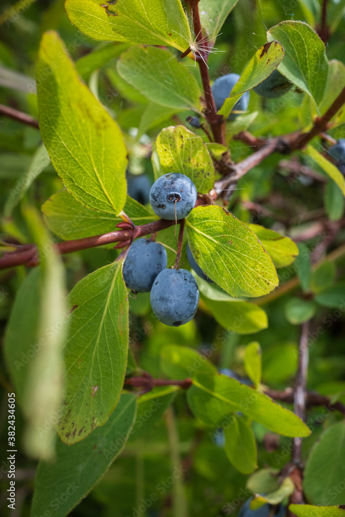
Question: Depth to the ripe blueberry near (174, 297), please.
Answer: 12.0 centimetres.

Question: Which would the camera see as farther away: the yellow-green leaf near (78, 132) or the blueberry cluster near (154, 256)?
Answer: The blueberry cluster.

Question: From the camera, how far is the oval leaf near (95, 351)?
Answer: 12.0 centimetres.

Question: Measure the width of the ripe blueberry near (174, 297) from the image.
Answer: 1.1 centimetres.

